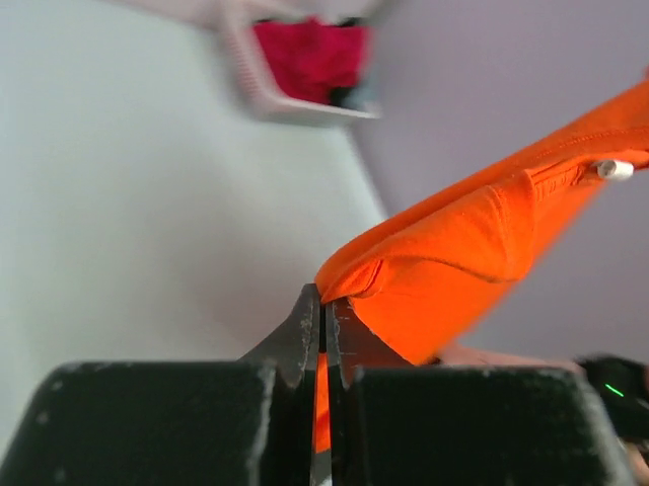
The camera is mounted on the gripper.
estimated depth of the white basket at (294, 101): 74 centimetres.
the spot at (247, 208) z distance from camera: 69 centimetres.
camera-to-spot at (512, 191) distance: 16 centimetres.
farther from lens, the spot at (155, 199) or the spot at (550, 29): The spot at (550, 29).
